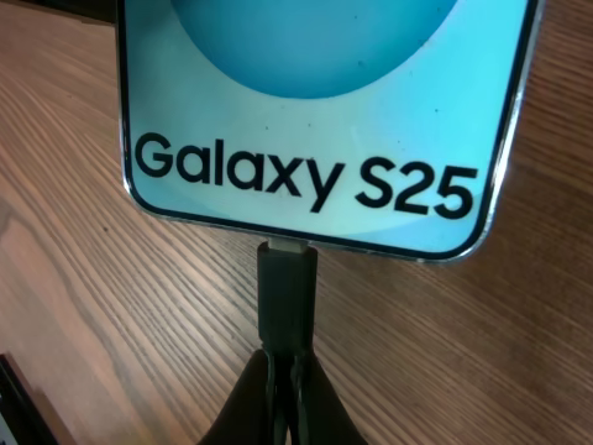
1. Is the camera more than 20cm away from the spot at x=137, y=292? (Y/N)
Y
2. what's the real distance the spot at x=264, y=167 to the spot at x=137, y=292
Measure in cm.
23.5cm
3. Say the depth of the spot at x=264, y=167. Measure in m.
0.075m
